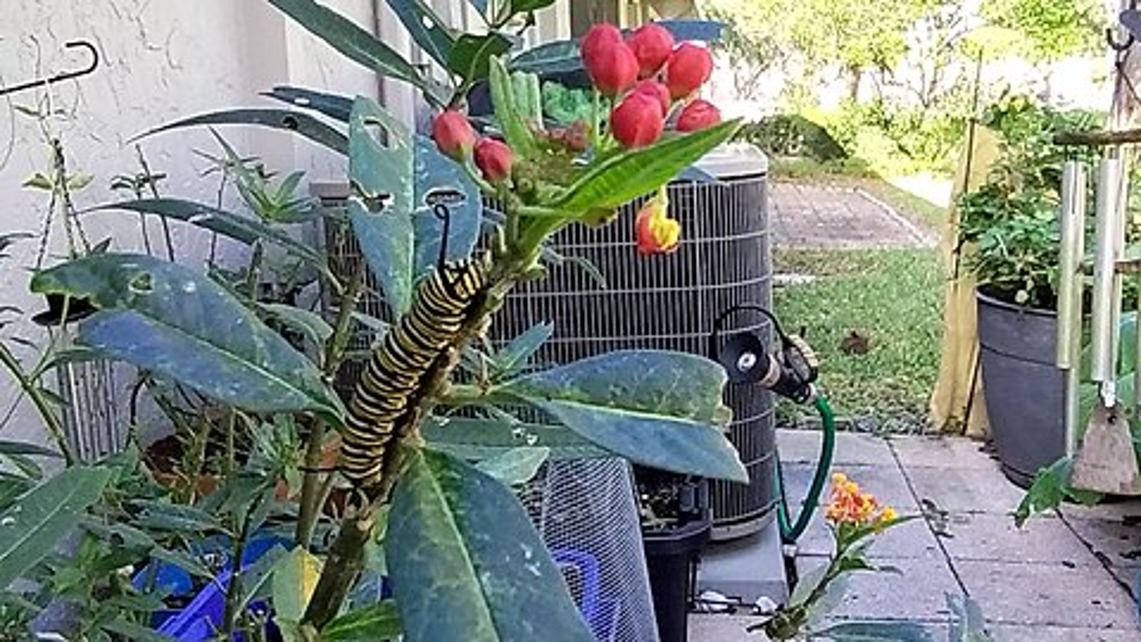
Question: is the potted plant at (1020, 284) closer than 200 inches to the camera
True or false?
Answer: True

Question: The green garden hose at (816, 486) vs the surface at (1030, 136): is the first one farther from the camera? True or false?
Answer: False

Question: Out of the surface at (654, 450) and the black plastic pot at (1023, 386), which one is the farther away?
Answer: The black plastic pot at (1023, 386) is more distant.

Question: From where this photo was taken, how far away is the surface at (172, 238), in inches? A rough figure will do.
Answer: Estimated at 79 inches.

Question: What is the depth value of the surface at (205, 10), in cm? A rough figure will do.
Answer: 211 centimeters or so.

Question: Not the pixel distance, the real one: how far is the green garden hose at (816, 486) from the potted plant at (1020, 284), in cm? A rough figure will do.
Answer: roughly 67 centimeters

